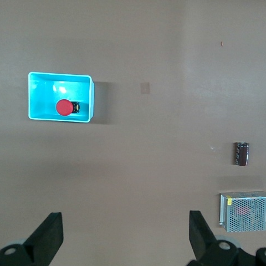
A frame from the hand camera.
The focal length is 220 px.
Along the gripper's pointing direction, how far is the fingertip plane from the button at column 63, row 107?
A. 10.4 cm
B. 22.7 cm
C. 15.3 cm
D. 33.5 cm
D. 33.5 cm
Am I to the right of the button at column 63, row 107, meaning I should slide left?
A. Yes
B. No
A. Yes
